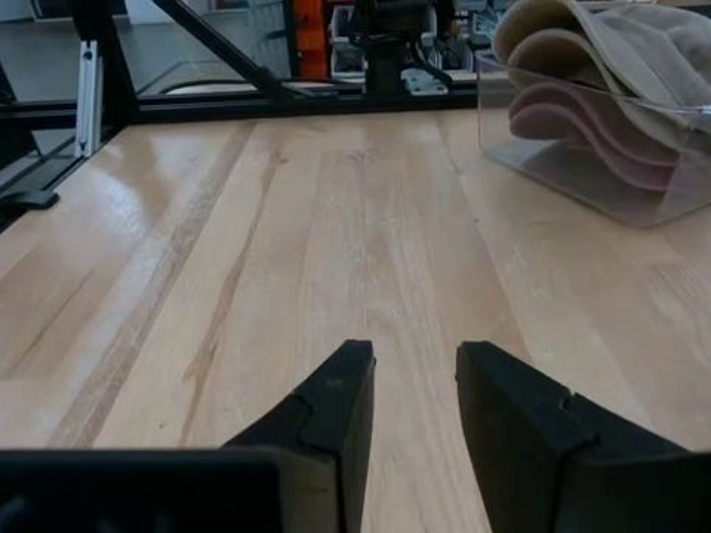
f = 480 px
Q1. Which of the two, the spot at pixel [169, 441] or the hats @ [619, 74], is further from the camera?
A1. the hats @ [619, 74]

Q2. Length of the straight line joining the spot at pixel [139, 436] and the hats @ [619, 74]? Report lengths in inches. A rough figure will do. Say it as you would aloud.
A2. fifteen inches

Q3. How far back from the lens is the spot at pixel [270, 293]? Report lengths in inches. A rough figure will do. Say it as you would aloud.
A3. thirteen inches

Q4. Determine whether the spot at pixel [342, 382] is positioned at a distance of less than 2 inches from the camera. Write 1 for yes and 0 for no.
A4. 0

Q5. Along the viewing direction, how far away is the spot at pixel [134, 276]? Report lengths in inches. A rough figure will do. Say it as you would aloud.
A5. fourteen inches

